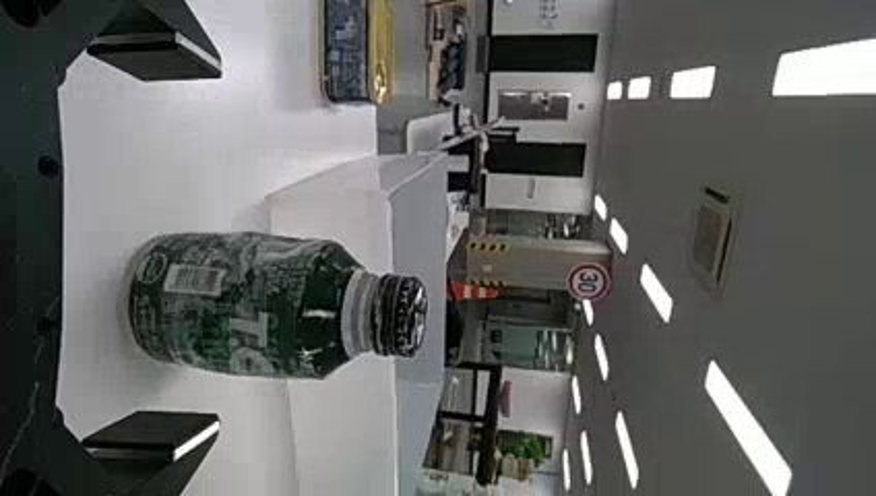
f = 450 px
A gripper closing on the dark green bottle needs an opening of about 63 millimetres.
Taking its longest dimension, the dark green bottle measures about 137 millimetres.
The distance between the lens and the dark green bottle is 193 millimetres.
